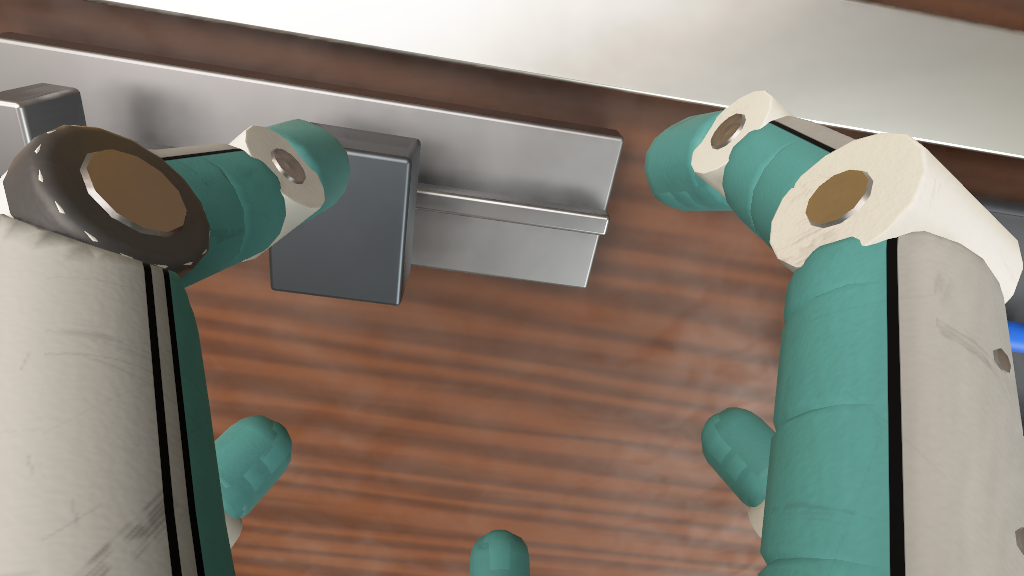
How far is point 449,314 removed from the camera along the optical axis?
1.005 feet

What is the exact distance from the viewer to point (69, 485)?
0.04 metres

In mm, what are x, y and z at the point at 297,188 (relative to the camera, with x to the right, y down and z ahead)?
(-34, -16, 89)

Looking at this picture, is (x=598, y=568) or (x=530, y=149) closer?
(x=530, y=149)

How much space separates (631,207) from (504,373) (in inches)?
4.73

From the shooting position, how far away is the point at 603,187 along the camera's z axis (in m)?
0.25

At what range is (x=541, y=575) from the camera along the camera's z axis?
1.365 feet

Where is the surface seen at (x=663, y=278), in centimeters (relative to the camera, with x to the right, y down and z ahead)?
(8.1, -0.5, 29.9)

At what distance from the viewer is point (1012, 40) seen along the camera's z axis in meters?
0.23

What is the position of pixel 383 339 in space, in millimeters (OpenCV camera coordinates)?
(-72, 29, 313)

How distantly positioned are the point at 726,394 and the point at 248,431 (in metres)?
0.28

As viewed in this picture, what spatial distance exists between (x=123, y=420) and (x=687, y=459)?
36.5cm

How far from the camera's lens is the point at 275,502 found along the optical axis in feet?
1.22

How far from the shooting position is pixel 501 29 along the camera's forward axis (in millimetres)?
227

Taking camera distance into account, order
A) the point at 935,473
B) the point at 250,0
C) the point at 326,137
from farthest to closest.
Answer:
the point at 250,0
the point at 326,137
the point at 935,473

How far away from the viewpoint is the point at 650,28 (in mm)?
228

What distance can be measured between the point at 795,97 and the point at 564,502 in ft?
0.92

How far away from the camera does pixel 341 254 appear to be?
0.682 feet

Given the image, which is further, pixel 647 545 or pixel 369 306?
pixel 647 545

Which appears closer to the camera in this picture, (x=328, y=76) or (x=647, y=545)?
(x=328, y=76)

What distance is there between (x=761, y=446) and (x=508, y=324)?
185 mm

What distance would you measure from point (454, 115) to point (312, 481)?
25.9 centimetres

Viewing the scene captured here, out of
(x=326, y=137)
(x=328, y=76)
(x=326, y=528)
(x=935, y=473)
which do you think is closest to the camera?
(x=935, y=473)
